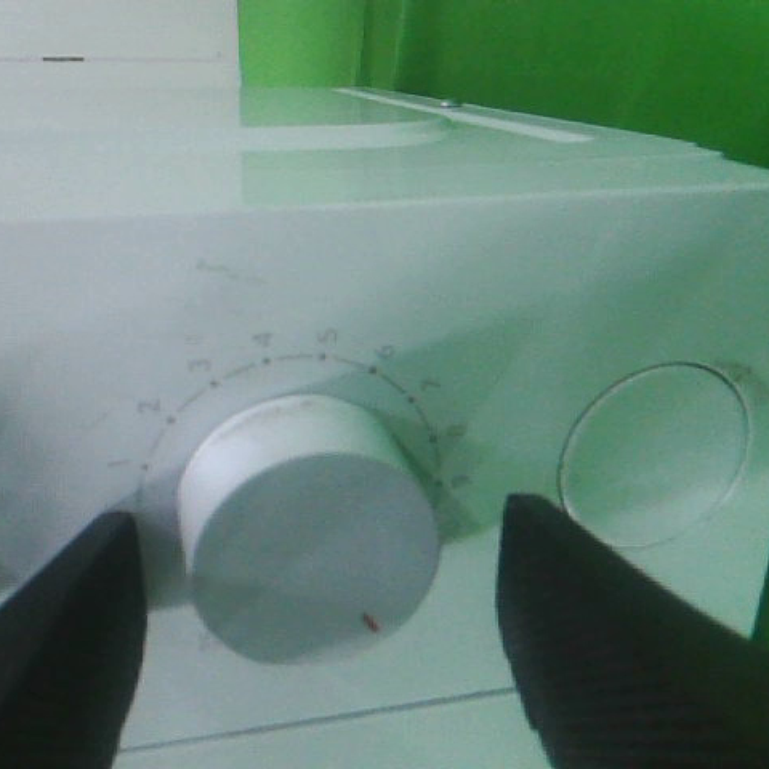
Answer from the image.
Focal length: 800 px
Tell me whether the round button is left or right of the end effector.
right

